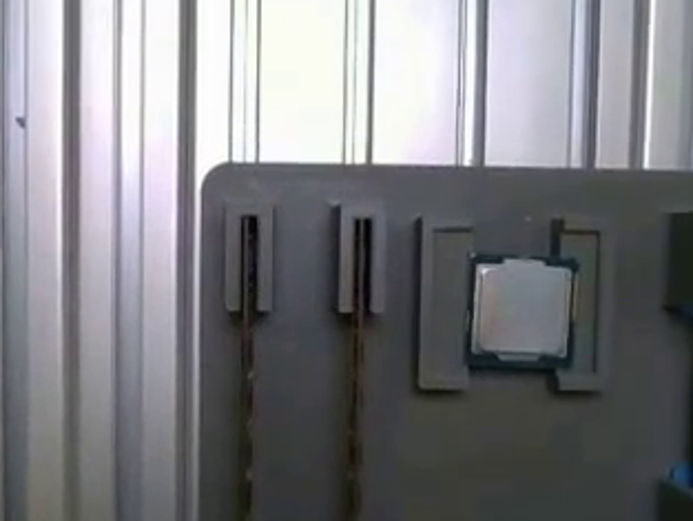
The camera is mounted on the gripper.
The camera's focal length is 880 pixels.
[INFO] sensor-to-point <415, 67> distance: 31.0 cm.
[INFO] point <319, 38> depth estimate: 30.7 cm.
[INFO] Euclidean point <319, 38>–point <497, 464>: 15.8 cm.
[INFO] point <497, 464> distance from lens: 30.3 cm.
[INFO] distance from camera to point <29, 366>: 29.5 cm.
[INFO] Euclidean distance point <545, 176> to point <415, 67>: 5.8 cm.
